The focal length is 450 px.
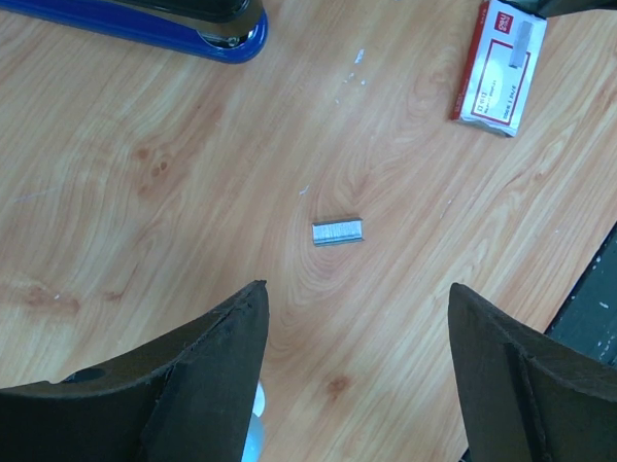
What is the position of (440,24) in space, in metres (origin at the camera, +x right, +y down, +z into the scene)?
(0.075, -0.117, 0.246)

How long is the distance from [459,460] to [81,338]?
0.261 metres

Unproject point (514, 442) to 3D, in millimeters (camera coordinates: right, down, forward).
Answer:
(40, 41, 81)

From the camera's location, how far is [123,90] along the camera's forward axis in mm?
233

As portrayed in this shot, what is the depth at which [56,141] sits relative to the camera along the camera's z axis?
0.766 ft

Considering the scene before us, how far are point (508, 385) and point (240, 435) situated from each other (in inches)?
2.72

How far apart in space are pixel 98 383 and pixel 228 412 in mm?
41

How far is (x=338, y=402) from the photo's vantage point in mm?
284

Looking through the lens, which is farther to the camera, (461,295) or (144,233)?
(144,233)

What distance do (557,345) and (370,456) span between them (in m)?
0.245

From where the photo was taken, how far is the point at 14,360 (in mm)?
252

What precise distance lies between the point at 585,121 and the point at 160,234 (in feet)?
0.882

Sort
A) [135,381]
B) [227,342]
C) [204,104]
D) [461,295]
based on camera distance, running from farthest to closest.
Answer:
[204,104] → [461,295] → [227,342] → [135,381]

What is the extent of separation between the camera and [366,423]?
0.290 meters

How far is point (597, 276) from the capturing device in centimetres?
29.2

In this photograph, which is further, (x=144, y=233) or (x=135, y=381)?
(x=144, y=233)

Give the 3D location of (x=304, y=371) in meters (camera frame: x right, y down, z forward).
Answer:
(-0.002, 0.088, 0.277)

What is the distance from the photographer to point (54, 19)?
220mm

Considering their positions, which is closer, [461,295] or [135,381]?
[135,381]

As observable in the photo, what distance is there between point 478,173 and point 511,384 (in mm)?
206

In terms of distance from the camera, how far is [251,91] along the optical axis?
24.0cm

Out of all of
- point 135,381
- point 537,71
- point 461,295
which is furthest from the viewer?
point 537,71

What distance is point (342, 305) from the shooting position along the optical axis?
271 mm
